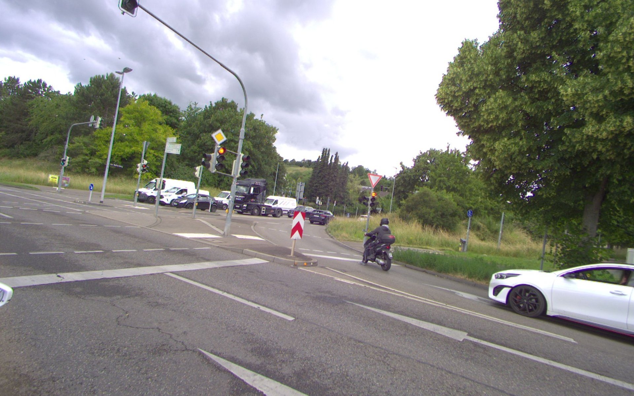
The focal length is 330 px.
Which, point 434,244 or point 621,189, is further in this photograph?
point 434,244

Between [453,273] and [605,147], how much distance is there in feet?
19.0

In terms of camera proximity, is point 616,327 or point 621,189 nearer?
point 616,327

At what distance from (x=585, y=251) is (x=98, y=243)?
44.8 feet

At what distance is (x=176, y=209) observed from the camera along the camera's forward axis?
2419cm

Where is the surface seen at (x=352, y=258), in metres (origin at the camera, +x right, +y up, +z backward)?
(1.28, -1.90, -12.38)

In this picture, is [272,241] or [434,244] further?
[434,244]

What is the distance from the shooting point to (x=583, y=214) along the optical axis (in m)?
10.7

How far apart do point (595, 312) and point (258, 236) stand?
11.2m

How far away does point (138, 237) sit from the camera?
31.5 feet

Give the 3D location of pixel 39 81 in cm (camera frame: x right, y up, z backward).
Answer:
(-4766, 2067, -5560)

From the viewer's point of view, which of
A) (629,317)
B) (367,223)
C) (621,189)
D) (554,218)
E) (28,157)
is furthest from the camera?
(28,157)

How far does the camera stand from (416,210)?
1053 inches

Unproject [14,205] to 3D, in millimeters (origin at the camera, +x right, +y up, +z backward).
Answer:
(-12399, 53, -13277)

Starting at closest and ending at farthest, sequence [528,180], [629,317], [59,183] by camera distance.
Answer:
[629,317]
[528,180]
[59,183]

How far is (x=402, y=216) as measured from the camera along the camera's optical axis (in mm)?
27106

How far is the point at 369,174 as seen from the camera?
17877 mm

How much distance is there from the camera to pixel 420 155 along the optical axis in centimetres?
4701

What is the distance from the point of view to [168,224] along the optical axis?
13.9 m

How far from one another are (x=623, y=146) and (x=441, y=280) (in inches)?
219

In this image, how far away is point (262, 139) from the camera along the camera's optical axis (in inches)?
2401

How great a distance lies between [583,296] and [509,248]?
2053cm

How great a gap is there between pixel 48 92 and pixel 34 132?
23.2ft
